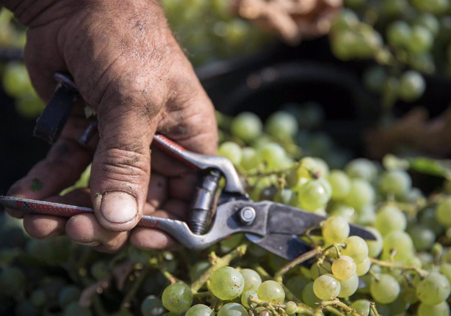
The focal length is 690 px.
Input: how wide the green grape at pixel (x=227, y=283) is?
Output: 1.6 cm.
Input: distance from camera to the green grape at pixel (x=227, y=283)?
Output: 32.3 cm.
